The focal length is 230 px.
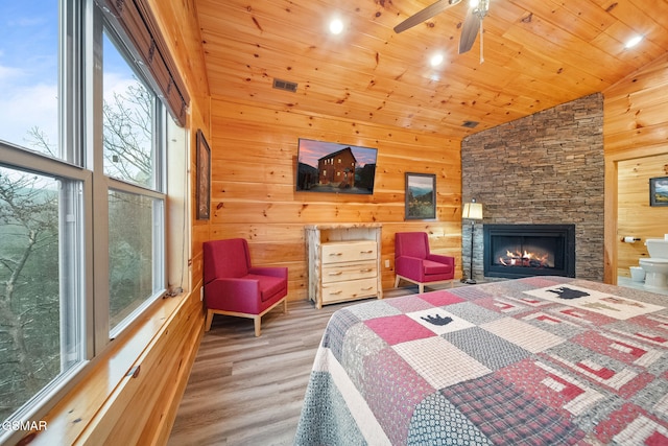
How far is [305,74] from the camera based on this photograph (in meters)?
2.74

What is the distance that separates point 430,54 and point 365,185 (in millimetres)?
1769

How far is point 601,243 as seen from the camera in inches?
128

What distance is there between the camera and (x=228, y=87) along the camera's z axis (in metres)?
2.81

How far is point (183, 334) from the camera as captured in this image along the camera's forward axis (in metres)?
1.67

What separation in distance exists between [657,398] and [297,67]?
323cm

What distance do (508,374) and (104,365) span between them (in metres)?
1.41

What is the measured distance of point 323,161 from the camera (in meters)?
3.40

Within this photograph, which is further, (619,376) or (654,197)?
(654,197)

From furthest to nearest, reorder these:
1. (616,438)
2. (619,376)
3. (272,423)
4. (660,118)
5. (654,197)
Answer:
1. (654,197)
2. (660,118)
3. (272,423)
4. (619,376)
5. (616,438)

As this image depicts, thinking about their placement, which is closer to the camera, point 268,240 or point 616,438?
point 616,438

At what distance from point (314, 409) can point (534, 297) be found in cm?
134

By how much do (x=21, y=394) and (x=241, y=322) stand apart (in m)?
2.09

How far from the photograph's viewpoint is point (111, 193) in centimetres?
111

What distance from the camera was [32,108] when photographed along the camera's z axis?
698 millimetres

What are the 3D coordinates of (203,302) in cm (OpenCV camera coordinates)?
(-137, 83, 244)

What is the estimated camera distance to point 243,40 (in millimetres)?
2277

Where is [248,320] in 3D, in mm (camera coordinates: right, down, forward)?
(-975, 1112, 2678)

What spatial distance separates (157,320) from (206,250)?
1124 mm

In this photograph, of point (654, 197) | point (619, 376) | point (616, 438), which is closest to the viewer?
point (616, 438)

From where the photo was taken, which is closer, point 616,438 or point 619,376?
point 616,438

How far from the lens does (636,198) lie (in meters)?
4.43

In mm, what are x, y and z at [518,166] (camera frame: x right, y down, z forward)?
(3020, -924, 3832)
